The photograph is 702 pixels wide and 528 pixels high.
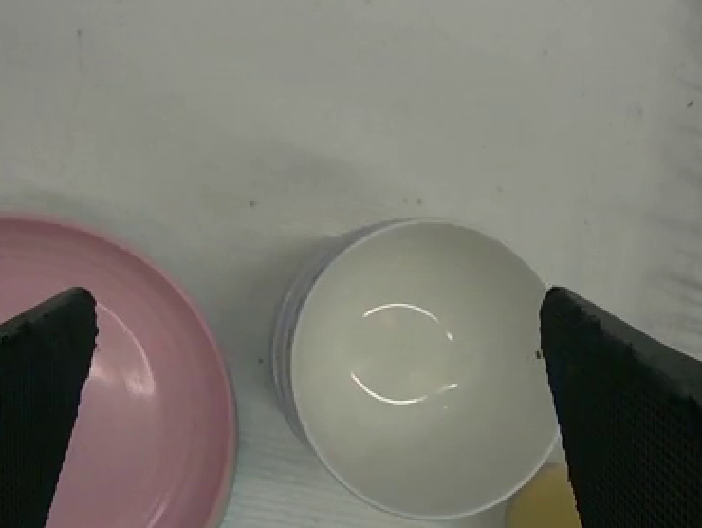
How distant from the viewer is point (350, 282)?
0.40 m

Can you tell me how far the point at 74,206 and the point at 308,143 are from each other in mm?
125

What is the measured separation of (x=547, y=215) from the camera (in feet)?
1.45

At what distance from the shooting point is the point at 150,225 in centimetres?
37.7

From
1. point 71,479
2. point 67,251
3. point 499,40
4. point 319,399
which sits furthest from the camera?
point 499,40

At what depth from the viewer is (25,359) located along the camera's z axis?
0.381ft

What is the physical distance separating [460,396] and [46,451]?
0.29m

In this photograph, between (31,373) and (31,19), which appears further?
(31,19)

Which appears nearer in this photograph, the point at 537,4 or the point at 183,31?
the point at 183,31

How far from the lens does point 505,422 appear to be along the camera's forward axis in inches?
13.87

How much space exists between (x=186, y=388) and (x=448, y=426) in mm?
132

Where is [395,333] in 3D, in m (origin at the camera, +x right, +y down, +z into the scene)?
(0.024, 0.037, 0.410)

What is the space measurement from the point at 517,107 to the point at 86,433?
298 mm

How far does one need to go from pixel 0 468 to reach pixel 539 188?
1.239 ft

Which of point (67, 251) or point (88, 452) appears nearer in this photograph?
point (67, 251)

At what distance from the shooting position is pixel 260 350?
391 mm

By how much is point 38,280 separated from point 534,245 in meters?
0.27

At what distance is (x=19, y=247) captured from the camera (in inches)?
12.84

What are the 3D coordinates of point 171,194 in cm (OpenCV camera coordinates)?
(-9.3, -3.6, 38.0)

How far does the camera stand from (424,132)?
42.1 centimetres

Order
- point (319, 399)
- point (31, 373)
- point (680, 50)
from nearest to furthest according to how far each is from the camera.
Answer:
point (31, 373) → point (319, 399) → point (680, 50)

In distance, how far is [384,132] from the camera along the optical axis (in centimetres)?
41.4

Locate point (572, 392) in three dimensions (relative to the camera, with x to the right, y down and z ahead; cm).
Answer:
(3.8, 2.2, 12.8)
